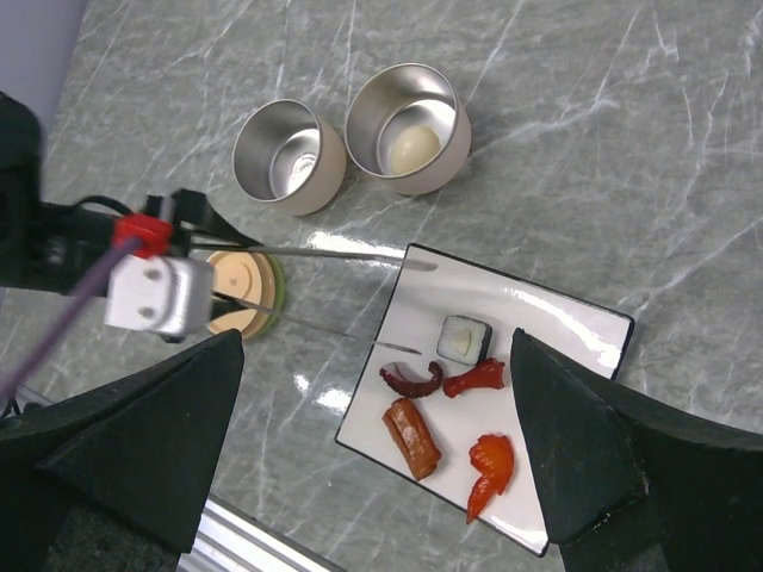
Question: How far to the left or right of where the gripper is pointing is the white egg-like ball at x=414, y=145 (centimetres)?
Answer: right 3cm

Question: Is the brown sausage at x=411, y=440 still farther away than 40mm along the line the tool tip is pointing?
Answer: yes

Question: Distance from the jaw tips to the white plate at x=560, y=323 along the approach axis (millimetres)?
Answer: 154mm

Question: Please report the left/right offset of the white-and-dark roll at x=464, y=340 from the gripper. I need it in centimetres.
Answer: right 7cm

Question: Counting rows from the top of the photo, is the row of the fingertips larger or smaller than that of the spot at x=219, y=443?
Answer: smaller

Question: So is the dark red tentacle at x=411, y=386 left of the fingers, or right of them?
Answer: right

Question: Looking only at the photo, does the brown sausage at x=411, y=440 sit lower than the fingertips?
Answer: yes

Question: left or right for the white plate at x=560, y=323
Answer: right

